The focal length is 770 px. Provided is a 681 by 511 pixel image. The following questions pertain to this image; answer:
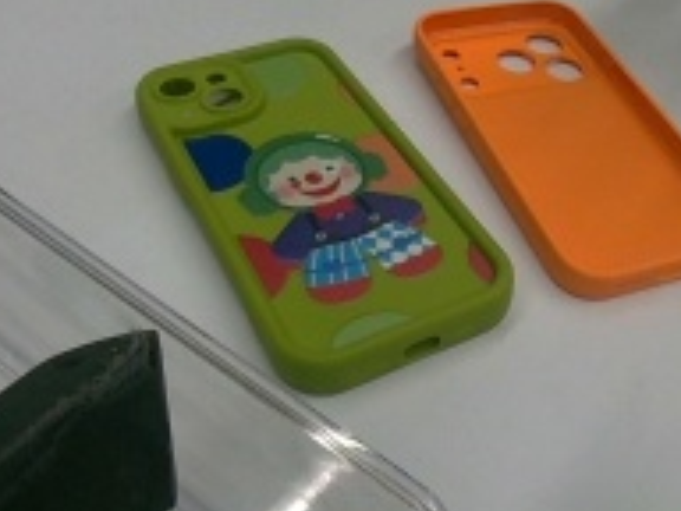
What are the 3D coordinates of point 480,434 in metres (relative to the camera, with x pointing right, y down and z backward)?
(0.038, 0.048, -0.202)

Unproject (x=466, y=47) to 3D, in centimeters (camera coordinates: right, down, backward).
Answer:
(5.4, -8.8, -33.0)

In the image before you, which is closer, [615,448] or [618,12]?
[615,448]

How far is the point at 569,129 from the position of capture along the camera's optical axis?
29.1 cm

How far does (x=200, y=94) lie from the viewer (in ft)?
0.956

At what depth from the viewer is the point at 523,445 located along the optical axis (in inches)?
7.83

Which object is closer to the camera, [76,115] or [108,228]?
[108,228]

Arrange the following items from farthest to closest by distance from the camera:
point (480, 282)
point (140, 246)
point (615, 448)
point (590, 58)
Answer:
1. point (590, 58)
2. point (140, 246)
3. point (480, 282)
4. point (615, 448)

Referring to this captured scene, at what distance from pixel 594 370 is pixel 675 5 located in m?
0.234

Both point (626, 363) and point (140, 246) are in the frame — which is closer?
point (626, 363)

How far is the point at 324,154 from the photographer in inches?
10.54

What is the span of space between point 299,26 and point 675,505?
0.822ft

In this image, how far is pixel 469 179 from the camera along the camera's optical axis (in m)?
0.275

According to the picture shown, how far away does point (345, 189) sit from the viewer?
25.5 cm

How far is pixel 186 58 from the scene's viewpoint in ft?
1.080

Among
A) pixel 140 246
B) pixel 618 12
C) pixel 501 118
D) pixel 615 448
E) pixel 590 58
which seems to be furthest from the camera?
pixel 618 12

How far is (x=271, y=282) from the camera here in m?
0.228

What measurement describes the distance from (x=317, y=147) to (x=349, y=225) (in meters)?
0.040

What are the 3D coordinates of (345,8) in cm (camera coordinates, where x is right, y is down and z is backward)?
(0.4, -10.9, -35.6)

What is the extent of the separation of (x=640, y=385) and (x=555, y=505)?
0.159 ft

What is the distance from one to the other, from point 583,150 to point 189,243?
0.475ft

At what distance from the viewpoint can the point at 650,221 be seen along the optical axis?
0.840ft

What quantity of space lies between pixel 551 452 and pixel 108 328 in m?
0.130
